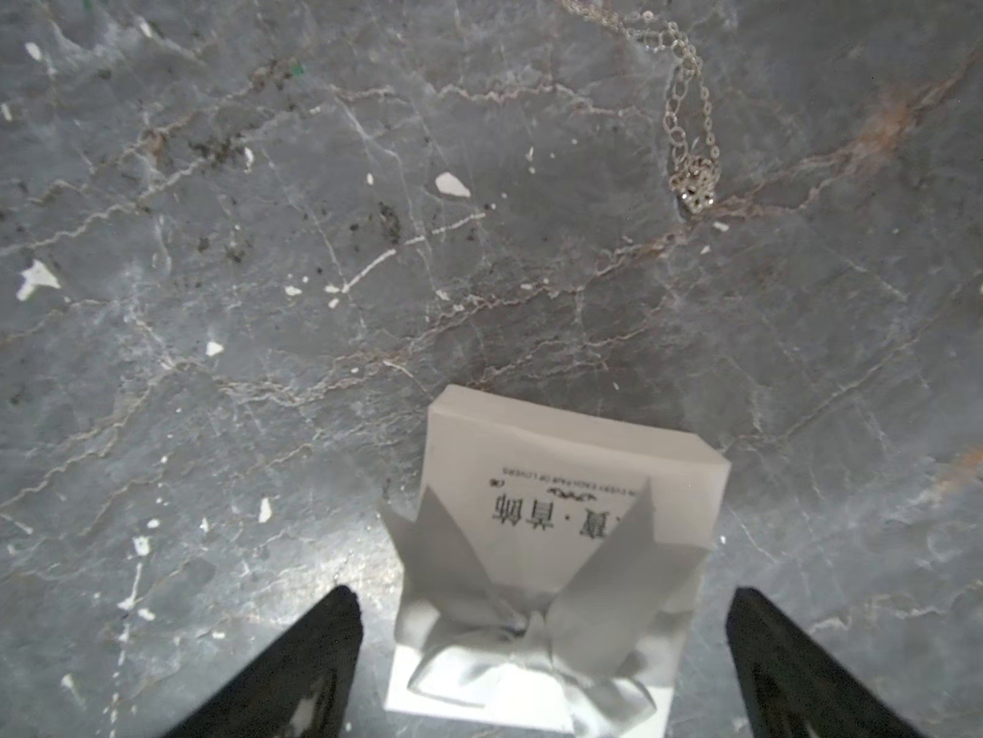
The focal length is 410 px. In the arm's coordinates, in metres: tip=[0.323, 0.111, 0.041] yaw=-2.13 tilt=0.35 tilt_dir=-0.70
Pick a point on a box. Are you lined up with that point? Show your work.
Box: at (534, 475)
Where the gripper would land: (574, 605)
Offset right in the image ≈ -0.009 m
Offset up in the image ≈ 0.027 m
Image right, in the arm's axes = (cos(yaw), sin(yaw)) = (cos(-2.13), sin(-2.13)) = (-0.531, -0.848)
Image up, in the arm's axes = (-sin(yaw), cos(yaw)) = (0.848, -0.531)
Move = offset right · image right + offset up · image up = -0.009 · (-0.531, -0.848) + 0.027 · (0.848, -0.531) = (0.028, -0.007) m
New position = tip + move = (0.323, 0.111) + (0.028, -0.007) = (0.351, 0.104) m
Distance to move = √(0.028² + (-0.007)²) = 0.029 m
Lined up (within 0.02 m)? 0.029 ≥ 0.02, so no
